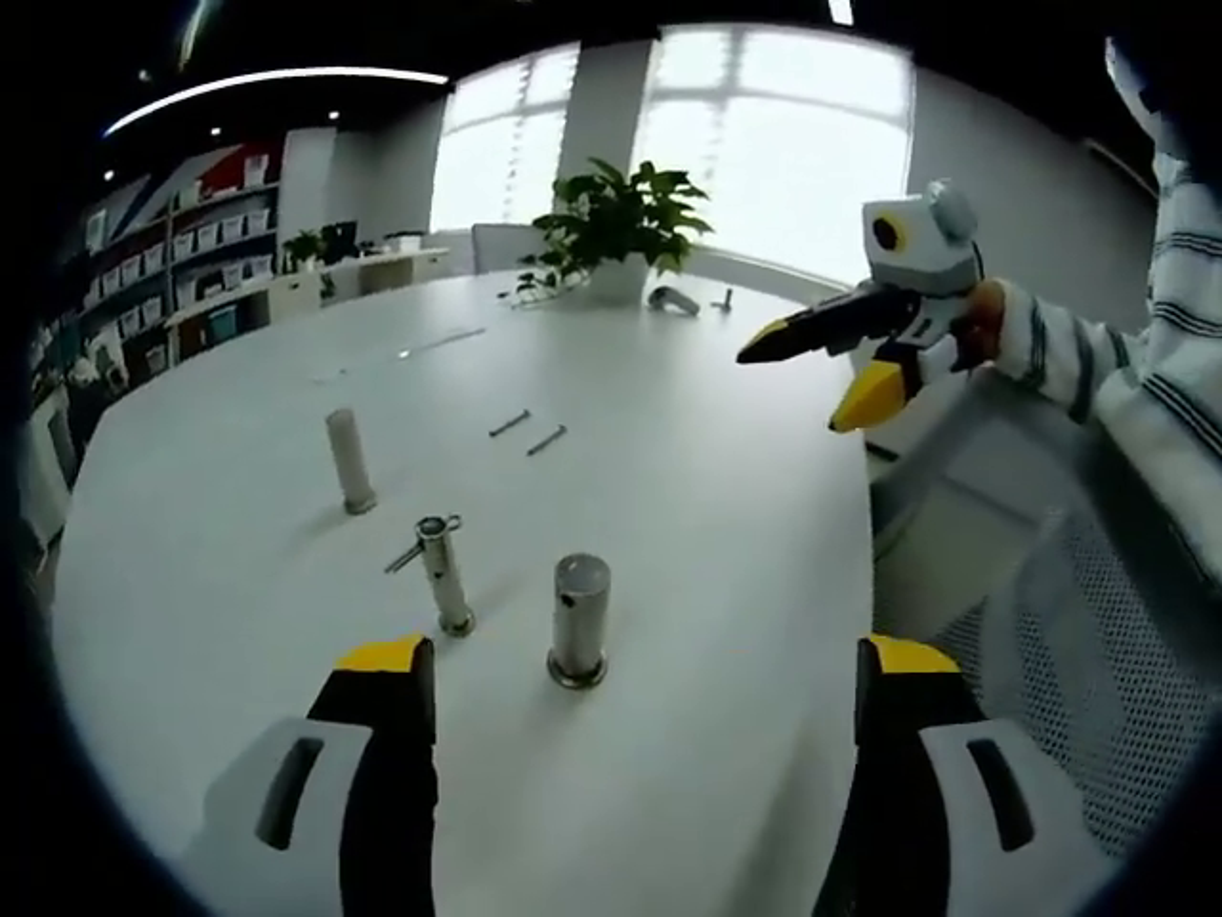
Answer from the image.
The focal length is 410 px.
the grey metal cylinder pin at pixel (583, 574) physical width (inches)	0.7
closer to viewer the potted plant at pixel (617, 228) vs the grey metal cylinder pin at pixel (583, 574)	grey metal cylinder pin
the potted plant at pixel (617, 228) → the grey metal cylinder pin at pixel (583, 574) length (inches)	35.2
